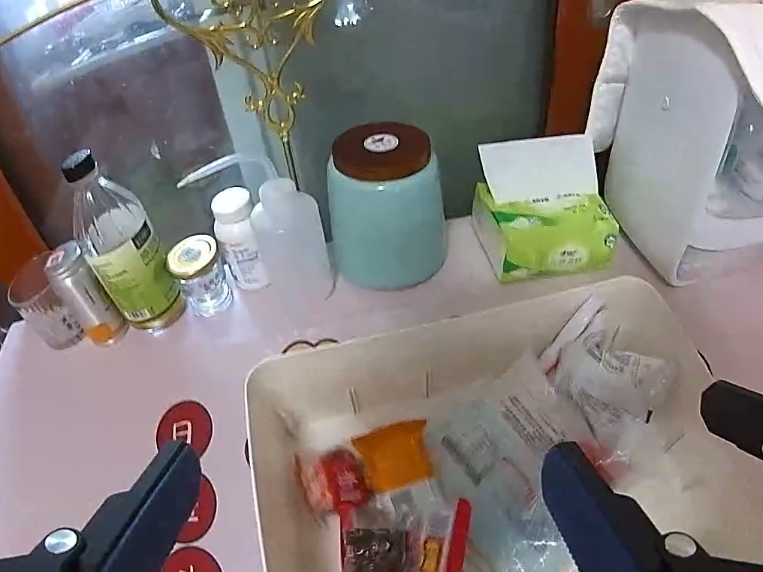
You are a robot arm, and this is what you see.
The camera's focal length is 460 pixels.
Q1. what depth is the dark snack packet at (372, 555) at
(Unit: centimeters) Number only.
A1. 27.1

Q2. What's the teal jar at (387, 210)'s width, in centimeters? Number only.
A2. 10.0

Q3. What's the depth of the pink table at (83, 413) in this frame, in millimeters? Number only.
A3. 390

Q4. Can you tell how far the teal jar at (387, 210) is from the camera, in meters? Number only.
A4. 0.377

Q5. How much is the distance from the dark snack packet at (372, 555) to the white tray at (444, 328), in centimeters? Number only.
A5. 16.1

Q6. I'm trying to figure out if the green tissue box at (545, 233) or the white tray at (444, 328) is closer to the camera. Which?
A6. white tray

